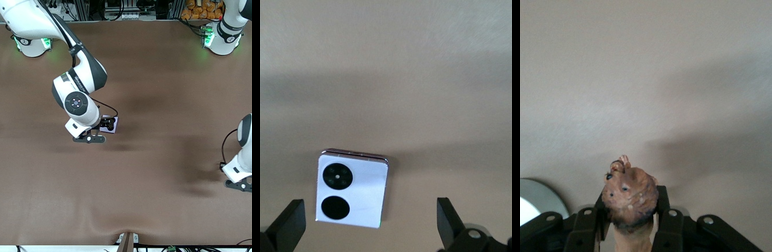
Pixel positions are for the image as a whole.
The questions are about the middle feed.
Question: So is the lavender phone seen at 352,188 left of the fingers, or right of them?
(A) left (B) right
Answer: A

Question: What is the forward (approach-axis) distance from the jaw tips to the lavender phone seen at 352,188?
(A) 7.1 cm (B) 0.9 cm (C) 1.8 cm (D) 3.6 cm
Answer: A

